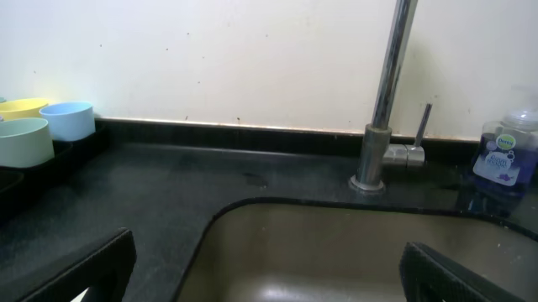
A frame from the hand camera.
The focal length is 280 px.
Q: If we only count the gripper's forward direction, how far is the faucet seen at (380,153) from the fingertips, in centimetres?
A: 28.9
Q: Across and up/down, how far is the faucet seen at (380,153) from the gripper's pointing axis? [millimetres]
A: 161 right, then 120 down
